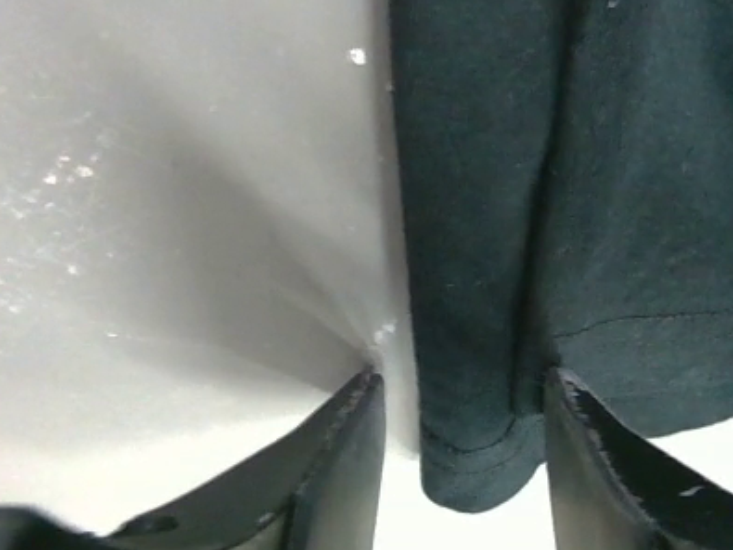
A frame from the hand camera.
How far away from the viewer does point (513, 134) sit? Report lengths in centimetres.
Somewhere near 11.6cm.
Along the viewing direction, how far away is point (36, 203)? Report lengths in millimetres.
Close to 113mm.
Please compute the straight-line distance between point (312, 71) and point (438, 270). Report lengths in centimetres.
Estimated: 4.1cm.
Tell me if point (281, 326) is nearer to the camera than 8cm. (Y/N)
N
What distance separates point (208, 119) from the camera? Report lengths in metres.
The depth is 0.111m.
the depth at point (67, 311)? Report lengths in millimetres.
Estimated at 125mm.
